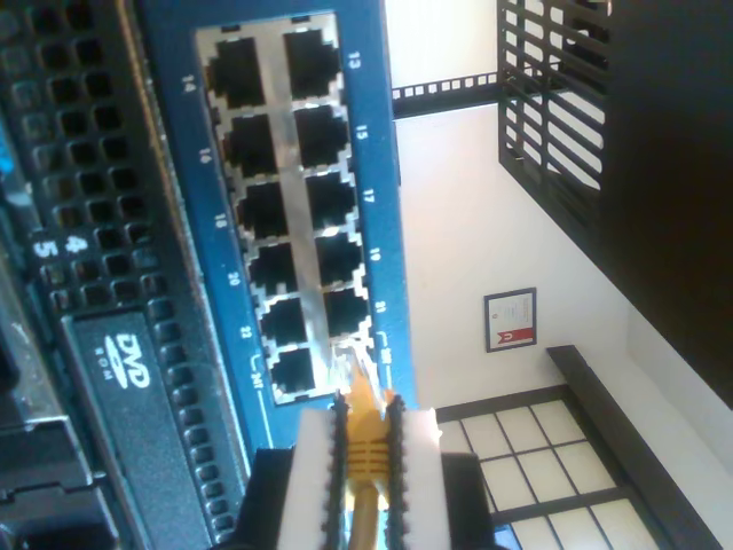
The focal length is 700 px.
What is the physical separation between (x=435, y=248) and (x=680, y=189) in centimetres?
375.0

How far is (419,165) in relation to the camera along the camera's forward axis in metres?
3.775

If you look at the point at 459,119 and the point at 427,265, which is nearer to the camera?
the point at 459,119

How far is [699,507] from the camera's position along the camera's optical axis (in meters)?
3.421

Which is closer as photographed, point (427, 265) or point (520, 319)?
point (427, 265)

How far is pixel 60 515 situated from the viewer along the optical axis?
0.522 feet

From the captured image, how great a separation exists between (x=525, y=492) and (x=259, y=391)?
12.435ft

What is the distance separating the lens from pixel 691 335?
0.337m

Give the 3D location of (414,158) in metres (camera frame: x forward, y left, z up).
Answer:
(3.715, -0.208, 0.604)

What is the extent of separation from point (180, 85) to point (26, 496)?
0.097m

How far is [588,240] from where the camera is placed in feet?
1.461

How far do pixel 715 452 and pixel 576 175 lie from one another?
3858mm

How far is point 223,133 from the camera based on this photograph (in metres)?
0.136

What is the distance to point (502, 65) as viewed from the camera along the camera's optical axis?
0.581 meters

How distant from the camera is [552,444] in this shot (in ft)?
13.066

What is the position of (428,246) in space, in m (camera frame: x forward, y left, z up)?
(4.054, -0.314, 0.147)

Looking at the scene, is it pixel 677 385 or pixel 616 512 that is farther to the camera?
pixel 677 385
